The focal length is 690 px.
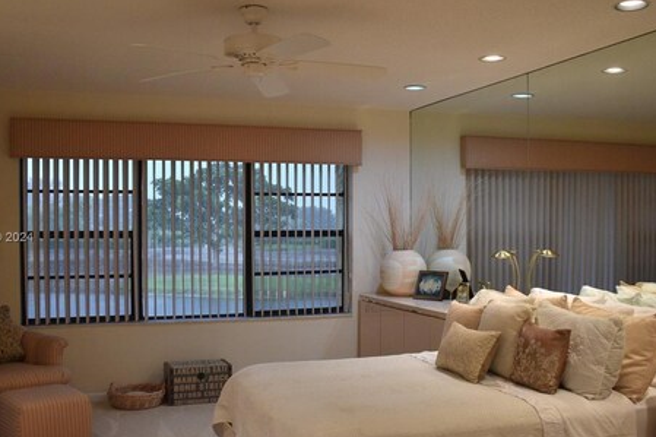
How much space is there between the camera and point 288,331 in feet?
20.6

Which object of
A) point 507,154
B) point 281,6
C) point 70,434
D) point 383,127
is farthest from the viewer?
point 383,127

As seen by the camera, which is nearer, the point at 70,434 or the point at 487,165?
the point at 70,434

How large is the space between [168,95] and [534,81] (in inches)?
117

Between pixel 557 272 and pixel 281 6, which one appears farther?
pixel 557 272

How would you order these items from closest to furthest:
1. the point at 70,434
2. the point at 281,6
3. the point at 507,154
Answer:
the point at 281,6
the point at 70,434
the point at 507,154

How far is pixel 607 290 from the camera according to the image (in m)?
4.40

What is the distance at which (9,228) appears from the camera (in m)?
5.57

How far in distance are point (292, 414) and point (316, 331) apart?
3.23m

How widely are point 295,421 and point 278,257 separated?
333 centimetres

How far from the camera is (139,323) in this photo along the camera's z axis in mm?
5855

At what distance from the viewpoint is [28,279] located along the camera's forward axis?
18.5 feet

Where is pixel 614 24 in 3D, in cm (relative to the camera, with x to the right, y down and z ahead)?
(155, -105, 379)

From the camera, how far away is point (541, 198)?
195 inches

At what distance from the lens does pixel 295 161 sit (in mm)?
6184

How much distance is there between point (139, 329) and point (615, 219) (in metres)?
3.82

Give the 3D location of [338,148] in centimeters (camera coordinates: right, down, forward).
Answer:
(9, -64, 631)

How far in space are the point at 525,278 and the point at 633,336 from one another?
61.3 inches

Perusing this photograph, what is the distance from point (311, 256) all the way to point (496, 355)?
2.84m

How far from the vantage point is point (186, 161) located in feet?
19.7

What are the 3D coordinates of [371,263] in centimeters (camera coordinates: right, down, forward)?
(41, 43, 653)

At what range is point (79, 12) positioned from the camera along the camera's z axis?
3552 millimetres
